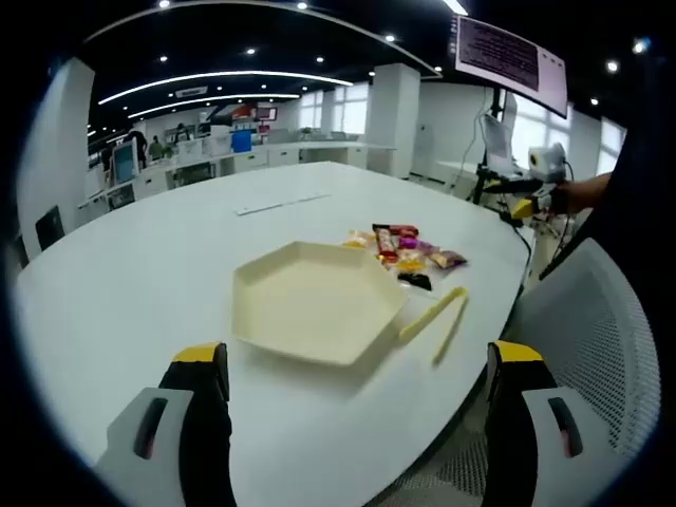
whether the paper strip at (280, 203) is farther from the viewer than the cream hexagonal container at (317, 301)
Yes

Guess how far point (405, 210) is from the lens. Use centimetres. Number only.
61.6

Compared with point (170, 258), is point (199, 157) closer to the camera?
No

